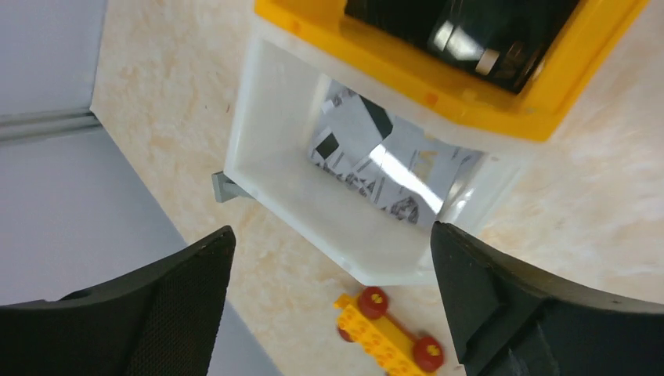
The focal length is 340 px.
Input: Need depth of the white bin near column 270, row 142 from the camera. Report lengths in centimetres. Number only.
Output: 26.9
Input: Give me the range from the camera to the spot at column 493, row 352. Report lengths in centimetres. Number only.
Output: 9.4
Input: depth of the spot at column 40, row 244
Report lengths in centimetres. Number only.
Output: 44.3
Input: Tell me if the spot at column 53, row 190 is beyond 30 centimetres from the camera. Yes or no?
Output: Yes.
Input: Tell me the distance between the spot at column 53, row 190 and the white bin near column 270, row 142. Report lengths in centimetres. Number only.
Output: 42.7
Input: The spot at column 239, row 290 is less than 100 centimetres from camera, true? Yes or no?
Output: Yes.
